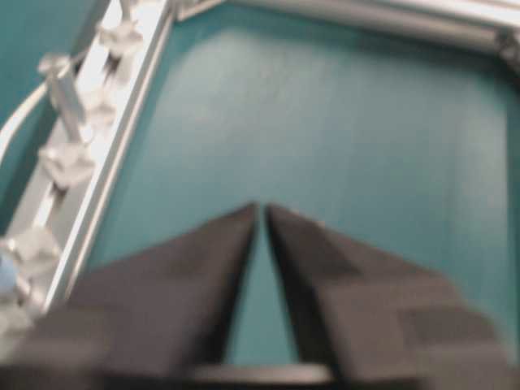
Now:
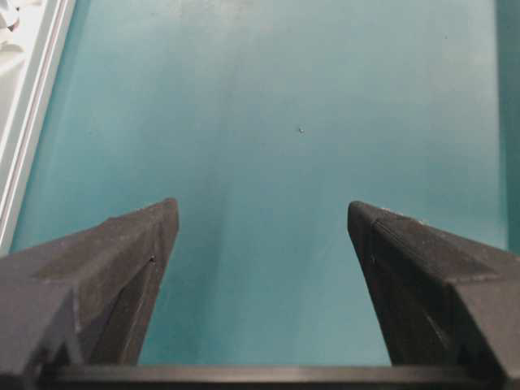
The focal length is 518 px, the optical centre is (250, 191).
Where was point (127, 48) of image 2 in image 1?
[178, 165]
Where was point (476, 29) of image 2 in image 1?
[489, 174]
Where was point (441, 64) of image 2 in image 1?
[458, 203]
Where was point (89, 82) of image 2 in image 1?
[142, 193]
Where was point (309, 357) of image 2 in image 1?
out of view
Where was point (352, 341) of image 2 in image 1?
out of view
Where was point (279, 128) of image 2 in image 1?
hidden
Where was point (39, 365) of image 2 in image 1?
on the gripper
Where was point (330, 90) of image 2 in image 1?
[358, 219]
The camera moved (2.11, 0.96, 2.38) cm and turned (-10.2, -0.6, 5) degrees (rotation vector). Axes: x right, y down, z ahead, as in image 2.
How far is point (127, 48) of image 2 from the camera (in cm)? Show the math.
Same point in image 1: (178, 165)
Lens distortion: small
With the camera's turn undone = (178, 165) rotated by (10.2, 0.6, -5) degrees = (176, 77)
Disparity in x = 176 - 127 = 49 px
Pixels from centre = 176 - 250 = -74 px
Depth = (focal length * move right - pixels from centre * move ahead) / disparity = (518 * 2.11 - (-74) * 2.38) / 49 = (1092.98 - (-176.12)) / 49 = 1269.1 / 49 = 25.9 cm
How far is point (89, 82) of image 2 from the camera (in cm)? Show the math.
Same point in image 1: (142, 193)
Lens distortion: small
With the camera's turn undone = (142, 193) rotated by (10.2, 0.6, -5) degrees = (143, 109)
Disparity in x = 143 - 89 = 54 px
Pixels from centre = 143 - 250 = -107 px
Depth = (focal length * move right - pixels from centre * move ahead) / disparity = (518 * 2.11 - (-107) * 2.38) / 54 = (1092.98 - (-254.66)) / 54 = 1347.64 / 54 = 25.0 cm
